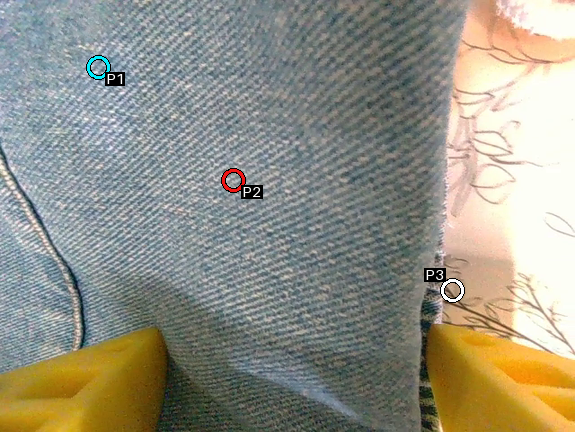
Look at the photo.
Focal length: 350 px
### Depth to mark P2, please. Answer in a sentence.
From where the picture was taken, mark P2 is about 7.5 cm away.

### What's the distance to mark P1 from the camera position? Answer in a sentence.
Mark P1 has a depth from the camera of 7.9 cm.

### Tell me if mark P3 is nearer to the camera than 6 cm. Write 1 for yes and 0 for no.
0

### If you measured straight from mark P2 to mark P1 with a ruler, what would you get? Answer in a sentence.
A straight line from mark P2 to mark P1 would be 4.1 cm long.

